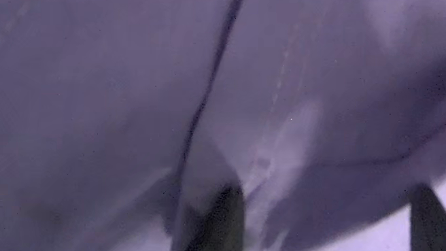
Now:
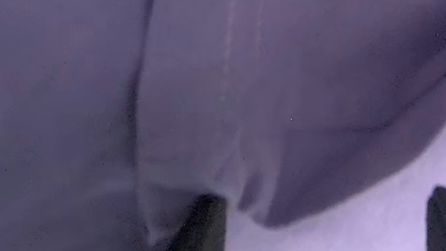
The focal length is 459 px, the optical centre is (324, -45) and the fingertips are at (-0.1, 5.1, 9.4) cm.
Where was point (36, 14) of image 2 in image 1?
[120, 56]
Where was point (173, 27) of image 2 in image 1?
[235, 73]
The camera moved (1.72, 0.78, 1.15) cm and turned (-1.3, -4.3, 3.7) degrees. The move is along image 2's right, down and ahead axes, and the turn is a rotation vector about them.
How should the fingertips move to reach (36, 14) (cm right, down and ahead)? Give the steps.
Same point in image 1: (120, 56)
Lens distortion: small
Without the rotation = (120, 56) rotated by (1.3, 4.3, -3.7) degrees = (167, 54)
Parallax in x = 167 - 36 = 131 px
Pixels from centre = 167 - 324 = -157 px
Depth = (focal length × move right - pixels from centre × move ahead) / parallax = (459 × 1.72 - (-157) × 1.15) / 131 = (789.48 - (-180.55)) / 131 = 970.03 / 131 = 7.4 cm
Right of the camera = (x - centre x) × depth / focal length = (36 - 324) × 7.4 / 459 = -4.6 cm
Down from the camera = (y - centre y) × depth / focal length = (14 - (-45)) × 7.4 / 459 = 1.0 cm
Offset = (right, down, depth) - fingertips = (-4.6, 1.0, 7.4) - (-0.1, 5.1, 9.4) = (-4.5, -4.1, -2.0) cm
Between the fingers? no
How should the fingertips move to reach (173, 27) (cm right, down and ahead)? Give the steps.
Same point in image 1: (235, 73)
Lens distortion: small
Without the rotation = (235, 73) rotated by (1.3, 4.3, -3.7) degrees = (278, 65)
Parallax in x = 278 - 173 = 105 px
Pixels from centre = 278 - 324 = -46 px
Depth = (focal length × move right - pixels from centre × move ahead) / parallax = (459 × 1.72 - (-46) × 1.15) / 105 = (789.48 - (-52.9)) / 105 = 842.38 / 105 = 8.0 cm
Right of the camera = (x - centre x) × depth / focal length = (173 - 324) × 8.0 / 459 = -2.6 cm
Down from the camera = (y - centre y) × depth / focal length = (27 - (-45)) × 8.0 / 459 = 1.3 cm
Offset = (right, down, depth) - fingertips = (-2.6, 1.3, 8.0) - (-0.1, 5.1, 9.4) = (-2.5, -3.8, -1.4) cm
Between the fingers? no
